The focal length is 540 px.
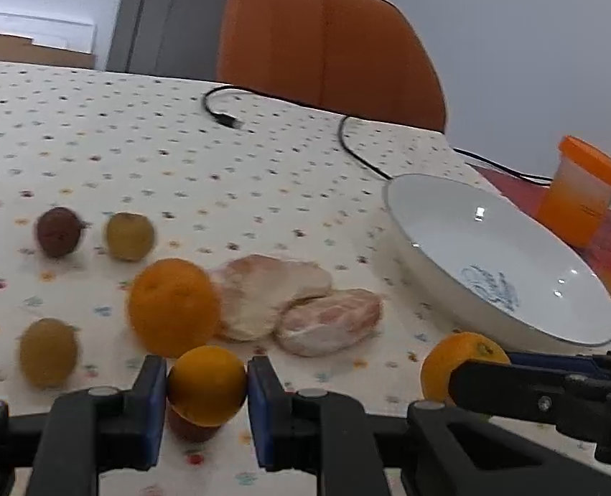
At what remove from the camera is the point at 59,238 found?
24.7cm

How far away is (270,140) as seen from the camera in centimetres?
49.7

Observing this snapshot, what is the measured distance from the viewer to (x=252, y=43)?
638mm

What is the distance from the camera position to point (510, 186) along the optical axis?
69.4cm

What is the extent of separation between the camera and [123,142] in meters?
0.390

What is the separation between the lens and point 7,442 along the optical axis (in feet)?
0.265

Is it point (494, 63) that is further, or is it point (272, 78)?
point (494, 63)

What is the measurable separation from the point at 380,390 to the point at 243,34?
513 millimetres

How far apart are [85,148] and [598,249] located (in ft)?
1.994

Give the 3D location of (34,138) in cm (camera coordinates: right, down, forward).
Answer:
(-19.7, -8.1, 35.1)

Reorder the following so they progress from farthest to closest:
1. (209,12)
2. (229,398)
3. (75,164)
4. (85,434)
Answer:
(209,12)
(75,164)
(229,398)
(85,434)

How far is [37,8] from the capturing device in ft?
4.686

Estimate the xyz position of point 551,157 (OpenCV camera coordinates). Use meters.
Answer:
(0.587, -0.206, 1.155)

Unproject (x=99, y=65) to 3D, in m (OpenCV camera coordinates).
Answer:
(-0.665, -0.609, 1.603)

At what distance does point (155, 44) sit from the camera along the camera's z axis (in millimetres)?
1629

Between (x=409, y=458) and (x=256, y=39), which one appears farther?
(x=256, y=39)

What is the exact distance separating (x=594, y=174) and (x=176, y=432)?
0.536m

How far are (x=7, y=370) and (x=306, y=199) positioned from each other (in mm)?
263

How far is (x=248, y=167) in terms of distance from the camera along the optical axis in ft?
1.384

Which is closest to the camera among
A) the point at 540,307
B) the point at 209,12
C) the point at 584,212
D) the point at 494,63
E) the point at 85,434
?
the point at 85,434

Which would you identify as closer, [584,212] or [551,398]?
[551,398]

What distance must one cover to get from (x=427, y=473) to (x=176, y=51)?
5.866ft

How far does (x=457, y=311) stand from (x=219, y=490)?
190 mm
